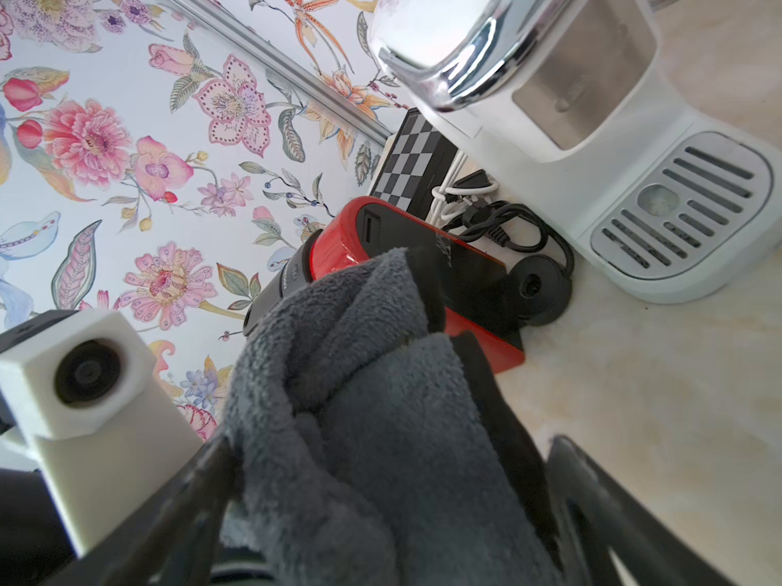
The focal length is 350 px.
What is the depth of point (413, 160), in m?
0.562
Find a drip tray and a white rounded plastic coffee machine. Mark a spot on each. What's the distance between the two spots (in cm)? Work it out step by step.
Drip tray: pixel (707, 190), depth ≈ 23.2 cm
White rounded plastic coffee machine: pixel (520, 50), depth ≈ 11.8 cm
Gap across the image ≈ 16.9 cm
Depth gap = 23.2 - 11.8 = 11.4 cm
Total distance = √(gap across the image² + depth gap²) = √(16.9² + 11.4²) = 20.4 cm
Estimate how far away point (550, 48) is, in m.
0.124
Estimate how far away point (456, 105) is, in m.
0.142
